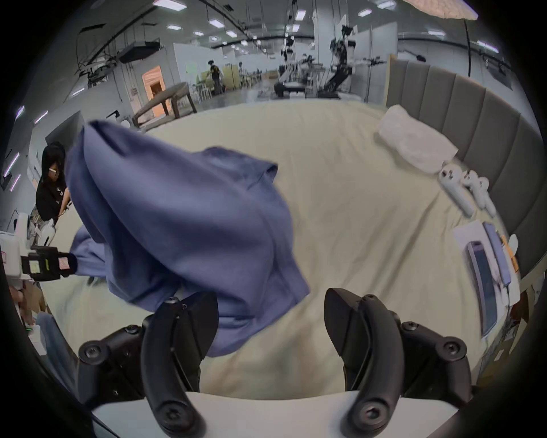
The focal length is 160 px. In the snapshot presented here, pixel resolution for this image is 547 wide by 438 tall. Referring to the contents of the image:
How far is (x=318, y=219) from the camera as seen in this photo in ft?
0.661

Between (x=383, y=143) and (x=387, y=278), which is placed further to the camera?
(x=383, y=143)

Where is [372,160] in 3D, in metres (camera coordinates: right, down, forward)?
(0.207, -0.123, 0.285)

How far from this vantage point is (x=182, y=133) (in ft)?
1.684

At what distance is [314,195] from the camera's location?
0.230m

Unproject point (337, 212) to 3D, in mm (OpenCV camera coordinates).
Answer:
(86, -10, 206)

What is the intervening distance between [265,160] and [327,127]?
0.871ft

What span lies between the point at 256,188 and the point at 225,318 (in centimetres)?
17.6

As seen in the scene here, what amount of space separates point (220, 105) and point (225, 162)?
14.846 feet

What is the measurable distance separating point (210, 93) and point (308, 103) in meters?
6.474

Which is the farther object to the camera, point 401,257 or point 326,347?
point 401,257

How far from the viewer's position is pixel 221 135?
424mm

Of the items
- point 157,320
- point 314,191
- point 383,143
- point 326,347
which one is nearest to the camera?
point 157,320

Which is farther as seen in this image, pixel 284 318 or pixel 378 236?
pixel 378 236

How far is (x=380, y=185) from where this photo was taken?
235mm

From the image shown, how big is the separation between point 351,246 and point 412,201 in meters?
0.161

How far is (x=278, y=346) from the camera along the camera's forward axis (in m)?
0.114

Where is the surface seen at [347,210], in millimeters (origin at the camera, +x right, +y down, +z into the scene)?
(101, -12, 207)

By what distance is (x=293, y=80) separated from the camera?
9.640 feet

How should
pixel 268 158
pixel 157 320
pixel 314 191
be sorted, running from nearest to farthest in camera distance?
pixel 157 320
pixel 314 191
pixel 268 158

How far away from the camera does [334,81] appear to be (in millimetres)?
1695

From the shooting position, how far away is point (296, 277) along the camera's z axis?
0.506ft

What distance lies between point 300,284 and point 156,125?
1652 mm
